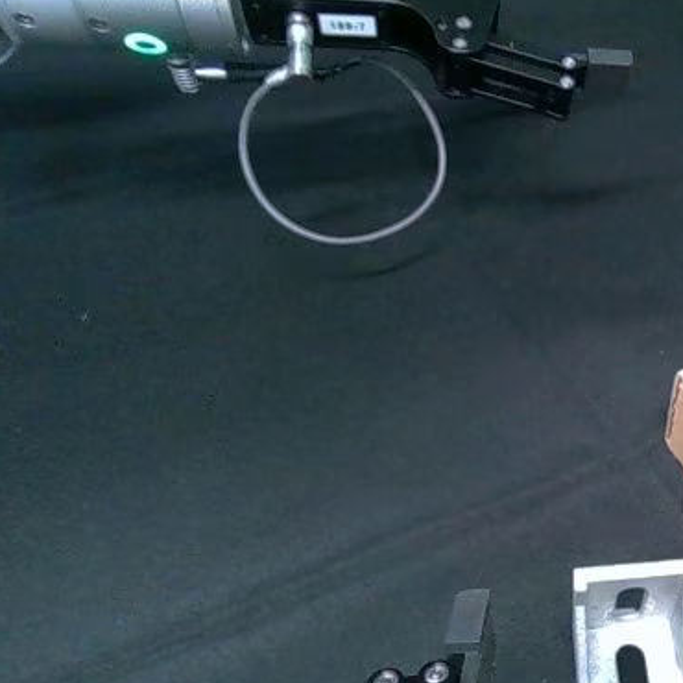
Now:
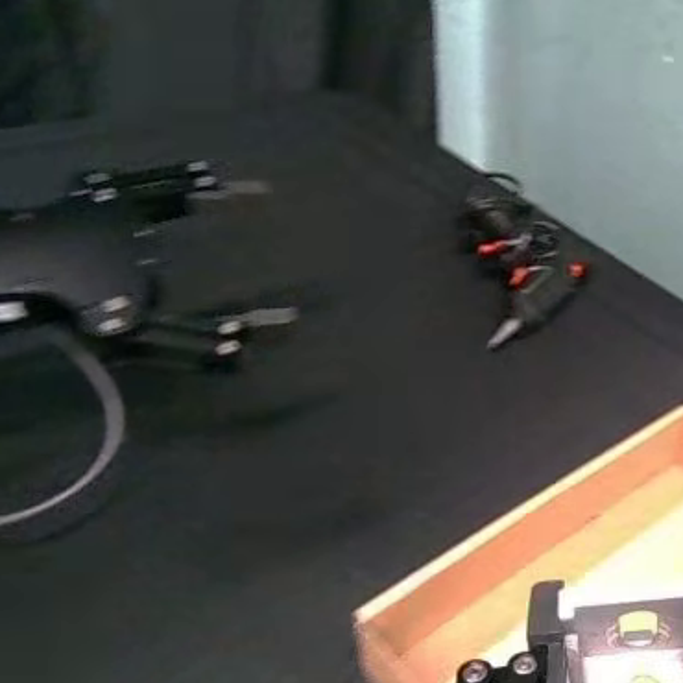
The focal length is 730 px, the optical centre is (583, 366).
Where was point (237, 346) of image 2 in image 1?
[574, 84]
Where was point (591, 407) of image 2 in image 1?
out of view
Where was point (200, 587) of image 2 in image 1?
[510, 340]
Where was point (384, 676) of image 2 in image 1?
out of view
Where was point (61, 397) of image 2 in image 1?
[385, 158]
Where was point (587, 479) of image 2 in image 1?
out of view
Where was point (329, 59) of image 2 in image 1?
out of view
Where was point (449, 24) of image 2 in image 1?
out of view
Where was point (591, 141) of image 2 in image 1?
out of view
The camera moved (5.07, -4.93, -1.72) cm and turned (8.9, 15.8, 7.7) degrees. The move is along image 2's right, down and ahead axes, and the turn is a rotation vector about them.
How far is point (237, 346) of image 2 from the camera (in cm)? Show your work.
Match in image 1: (574, 84)
Lens distortion: small
With the camera's turn undone = (574, 84) rotated by (-8.9, -15.8, -7.7) degrees = (341, 215)
Disparity in y = 215 − 346 = -131 px
Pixels from centre = 215 − 366 = -151 px
Depth = (focal length × move down − pixels from centre × move ahead) / disparity = (730 × (-4.93) − (-151) × (-1.72)) / (-131) = (-3598.9 − 259.72) / (-131) = -3858.62 / (-131) = 29.5 cm
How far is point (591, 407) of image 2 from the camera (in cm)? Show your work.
Match in image 1: out of view, so can't triangulate
Depth ≈ 44.1 cm
